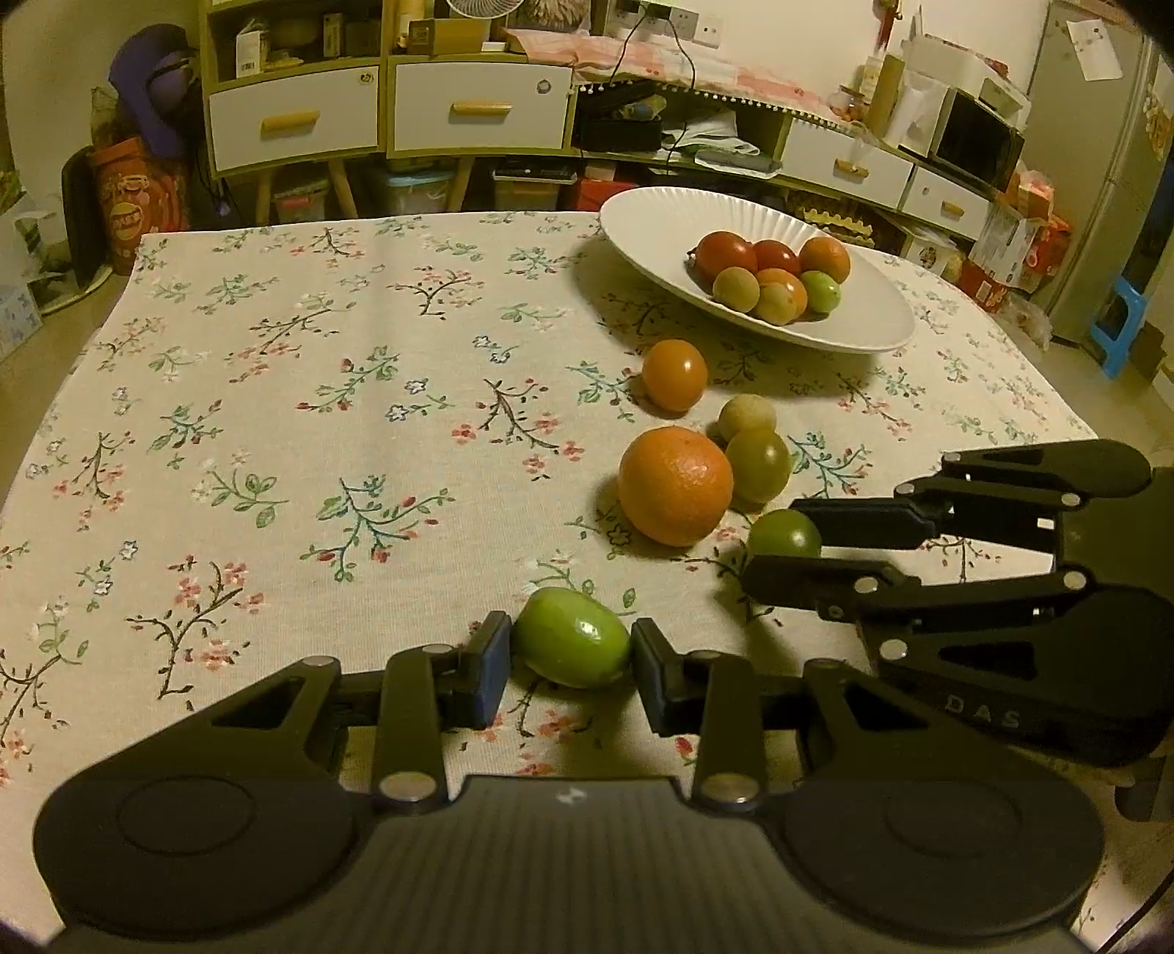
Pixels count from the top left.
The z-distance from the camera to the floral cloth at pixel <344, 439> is 8.2 in.
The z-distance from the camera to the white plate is 12.9 in.
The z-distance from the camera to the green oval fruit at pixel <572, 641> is 5.5 in.
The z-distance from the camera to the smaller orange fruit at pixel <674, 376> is 9.2 in.
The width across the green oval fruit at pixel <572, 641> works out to 1.3 in.
